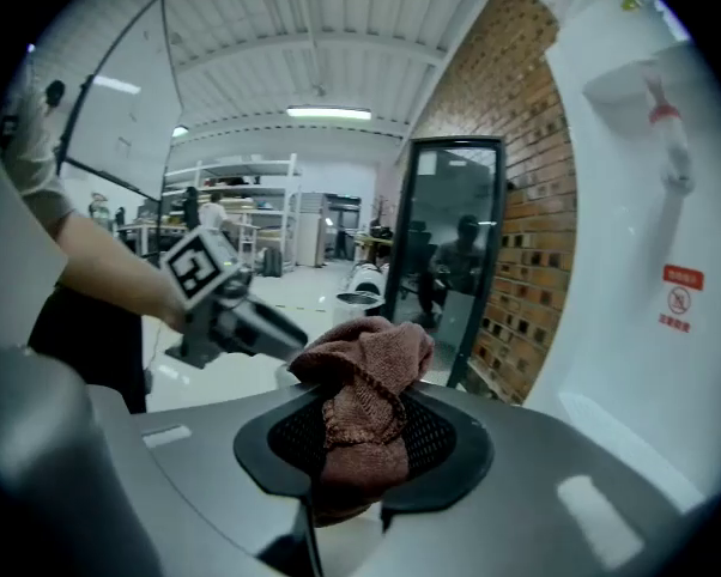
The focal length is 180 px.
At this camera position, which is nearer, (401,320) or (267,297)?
(401,320)

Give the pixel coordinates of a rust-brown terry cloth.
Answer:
[369, 371]

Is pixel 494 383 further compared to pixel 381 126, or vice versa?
pixel 381 126

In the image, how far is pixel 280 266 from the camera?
2712 mm

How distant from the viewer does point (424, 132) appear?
1.606m

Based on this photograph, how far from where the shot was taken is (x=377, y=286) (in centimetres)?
116.6

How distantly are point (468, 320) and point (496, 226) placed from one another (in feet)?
1.086

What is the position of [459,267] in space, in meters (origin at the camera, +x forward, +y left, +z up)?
(0.604, -0.359, 0.077)

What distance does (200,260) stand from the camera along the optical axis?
0.147m

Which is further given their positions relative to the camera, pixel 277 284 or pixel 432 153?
pixel 277 284

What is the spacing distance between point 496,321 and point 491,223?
0.393m

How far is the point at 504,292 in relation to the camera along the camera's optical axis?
1.966 feet

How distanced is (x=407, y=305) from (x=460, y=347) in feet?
0.863

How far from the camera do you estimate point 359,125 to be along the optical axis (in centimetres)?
257.8

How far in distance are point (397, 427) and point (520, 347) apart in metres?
0.682

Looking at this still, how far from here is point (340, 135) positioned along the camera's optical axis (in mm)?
2863

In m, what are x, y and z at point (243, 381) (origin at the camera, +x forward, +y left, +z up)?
(0.617, 0.478, -0.378)

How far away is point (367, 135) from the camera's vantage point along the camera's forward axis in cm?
286.5
